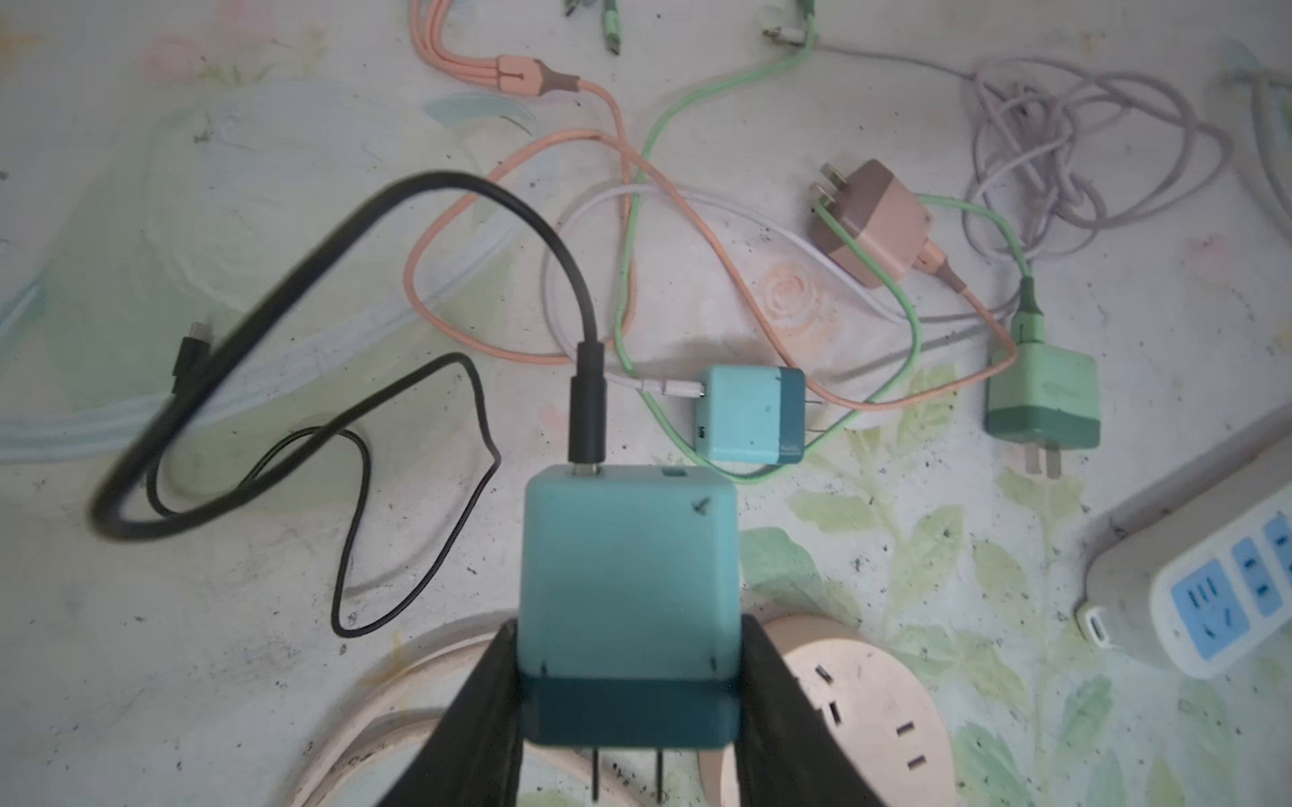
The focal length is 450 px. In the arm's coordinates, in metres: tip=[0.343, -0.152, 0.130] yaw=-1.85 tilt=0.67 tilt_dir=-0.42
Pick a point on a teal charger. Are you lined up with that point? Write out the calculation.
Teal charger: pixel (628, 594)
Going straight down, the gripper lands at: (626, 650)
Error right in the picture: about -0.002 m
Error up in the picture: about 0.014 m
Picture right, in the arm's axes = (cos(yaw), sin(yaw)) = (cos(-1.85), sin(-1.85)) = (-0.276, -0.961)
Picture up, in the arm's axes = (-sin(yaw), cos(yaw)) = (0.961, -0.276)
Move = error right * picture right + error up * picture up = -0.002 * (-0.276, -0.961) + 0.014 * (0.961, -0.276) = (0.014, -0.002) m
Target = tip + move = (0.343, -0.152) + (0.014, -0.002) = (0.357, -0.154) m
Length of the move = sqrt(0.014^2 + (-0.002)^2) = 0.014 m
Lined up (within 0.02 m)? 0.014 < 0.02, so yes
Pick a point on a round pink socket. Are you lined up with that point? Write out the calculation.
Round pink socket: pixel (863, 700)
Going straight down, the gripper lands at: (626, 650)
Error right in the picture: about 0.108 m
Error up in the picture: about -0.051 m
Picture right, in the arm's axes = (cos(yaw), sin(yaw)) = (cos(-1.85), sin(-1.85)) = (-0.276, -0.961)
Picture up, in the arm's axes = (-sin(yaw), cos(yaw)) = (0.961, -0.276)
Move = error right * picture right + error up * picture up = 0.108 * (-0.276, -0.961) + (-0.051) * (0.961, -0.276) = (-0.079, -0.090) m
Target = tip + move = (0.343, -0.152) + (-0.079, -0.090) = (0.264, -0.242) m
Length of the move = sqrt((-0.079)^2 + (-0.090)^2) = 0.120 m
Lined up (within 0.02 m)? 0.120 >= 0.02, so no
